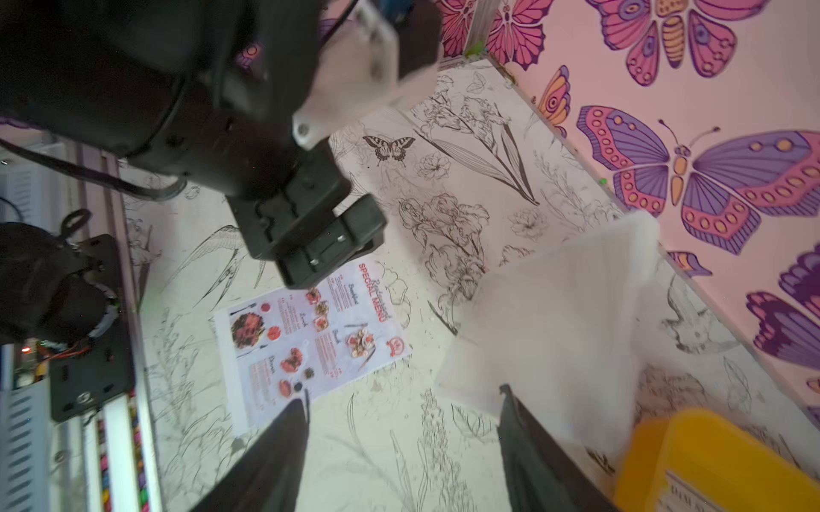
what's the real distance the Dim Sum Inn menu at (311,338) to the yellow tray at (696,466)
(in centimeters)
46.9 cm
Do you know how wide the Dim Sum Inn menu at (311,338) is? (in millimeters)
135 mm
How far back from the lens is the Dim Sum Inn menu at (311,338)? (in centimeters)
35.9 cm
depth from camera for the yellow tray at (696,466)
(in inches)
13.0 in
